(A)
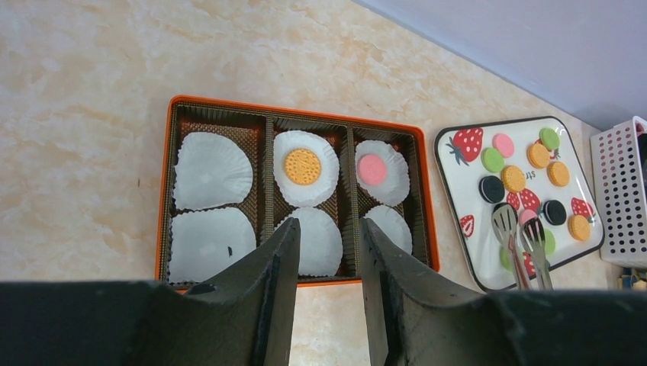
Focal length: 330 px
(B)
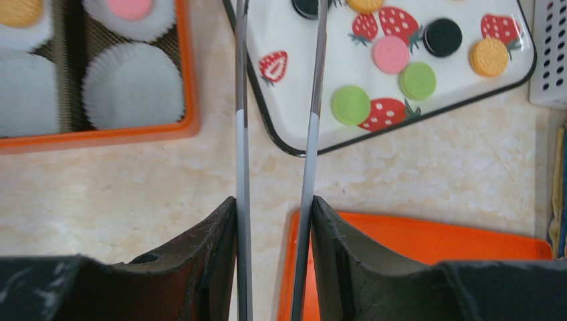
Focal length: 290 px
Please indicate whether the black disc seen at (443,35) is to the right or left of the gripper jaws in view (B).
Right
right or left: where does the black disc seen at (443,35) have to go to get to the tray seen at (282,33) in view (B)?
Left
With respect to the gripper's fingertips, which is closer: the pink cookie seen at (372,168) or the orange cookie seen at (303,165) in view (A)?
The orange cookie
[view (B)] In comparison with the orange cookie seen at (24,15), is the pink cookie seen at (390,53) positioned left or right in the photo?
Right
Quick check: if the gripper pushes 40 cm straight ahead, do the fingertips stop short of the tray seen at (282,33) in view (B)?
No
